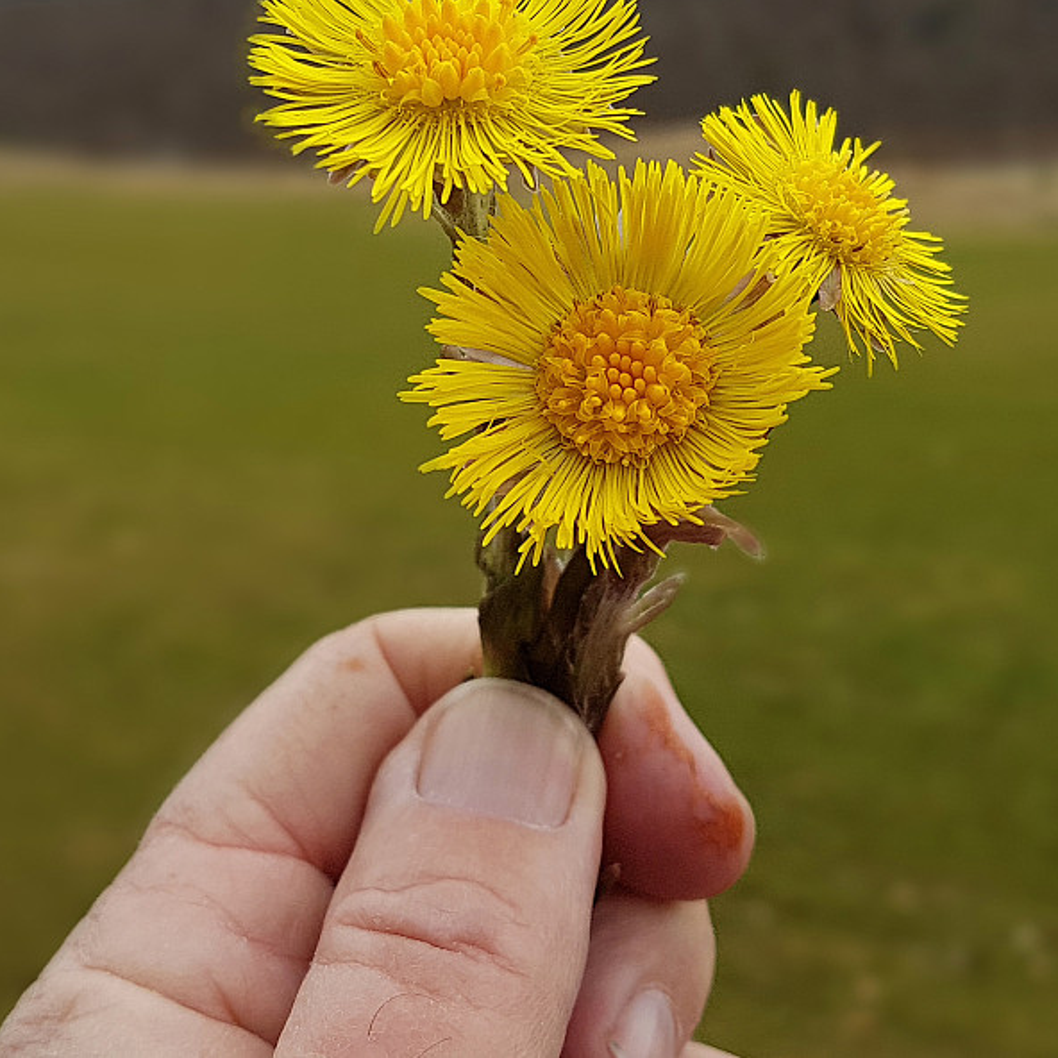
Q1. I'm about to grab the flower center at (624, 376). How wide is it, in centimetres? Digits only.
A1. 1.3

